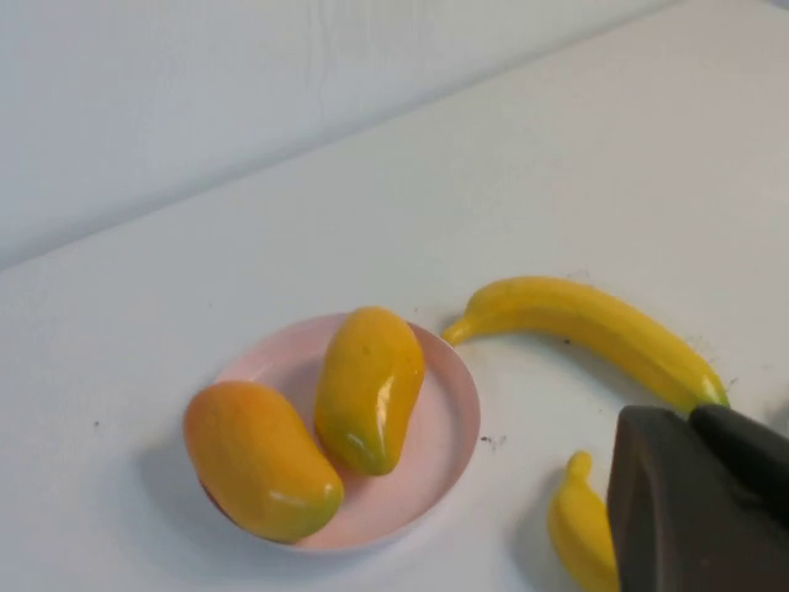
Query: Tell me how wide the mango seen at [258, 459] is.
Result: The breadth of the mango seen at [258, 459] is about 6.5 cm.
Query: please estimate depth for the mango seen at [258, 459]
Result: The mango seen at [258, 459] has a depth from the camera of 40.8 cm.
